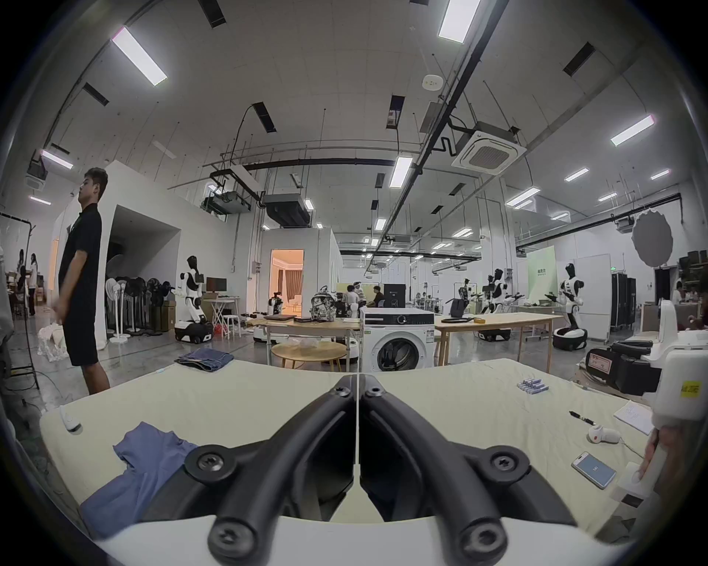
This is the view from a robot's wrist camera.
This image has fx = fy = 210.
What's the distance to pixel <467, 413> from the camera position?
about 0.602 meters
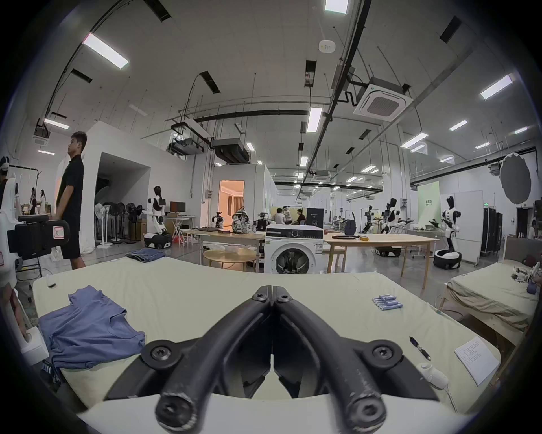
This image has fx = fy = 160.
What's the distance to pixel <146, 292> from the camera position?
about 0.574 meters
